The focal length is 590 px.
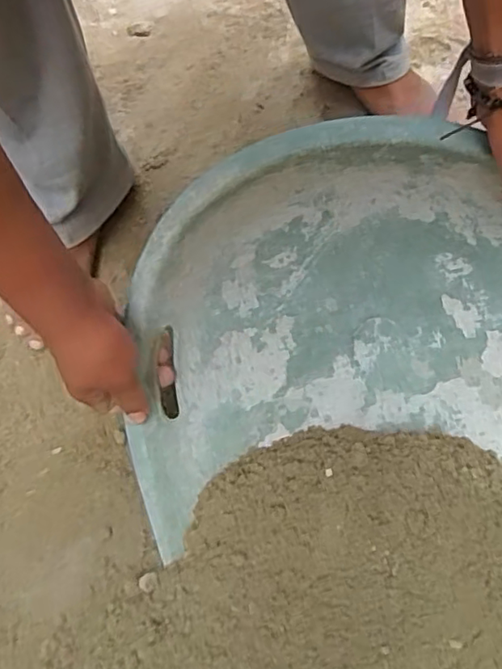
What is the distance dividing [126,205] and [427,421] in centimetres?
42.1

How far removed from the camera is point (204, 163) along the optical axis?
0.716m

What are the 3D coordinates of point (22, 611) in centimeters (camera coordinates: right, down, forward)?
(-18.9, 22.9, 52.8)

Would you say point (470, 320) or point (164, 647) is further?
point (470, 320)

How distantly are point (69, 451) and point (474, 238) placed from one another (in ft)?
1.449

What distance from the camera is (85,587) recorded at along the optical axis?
20.82 inches

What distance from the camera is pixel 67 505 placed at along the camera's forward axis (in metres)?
0.568

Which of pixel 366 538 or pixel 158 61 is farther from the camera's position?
pixel 158 61

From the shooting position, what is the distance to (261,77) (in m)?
0.761

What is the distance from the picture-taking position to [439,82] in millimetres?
731

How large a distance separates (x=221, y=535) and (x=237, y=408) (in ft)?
0.381

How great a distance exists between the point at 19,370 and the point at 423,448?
0.428 m

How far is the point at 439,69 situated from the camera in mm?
737

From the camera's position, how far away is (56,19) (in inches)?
19.43

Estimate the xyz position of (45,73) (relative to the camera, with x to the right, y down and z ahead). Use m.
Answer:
(-0.182, -0.233, 0.517)

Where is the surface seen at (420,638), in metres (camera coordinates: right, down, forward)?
(0.119, 0.209, 0.420)

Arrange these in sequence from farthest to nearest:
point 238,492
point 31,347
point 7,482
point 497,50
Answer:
point 31,347 > point 7,482 > point 238,492 > point 497,50

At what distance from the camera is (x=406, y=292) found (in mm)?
576

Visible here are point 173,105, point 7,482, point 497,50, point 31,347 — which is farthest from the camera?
point 173,105

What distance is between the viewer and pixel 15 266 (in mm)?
375

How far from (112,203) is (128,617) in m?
0.409

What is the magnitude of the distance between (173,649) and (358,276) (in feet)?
1.170

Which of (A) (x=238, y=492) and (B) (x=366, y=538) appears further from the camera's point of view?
(A) (x=238, y=492)
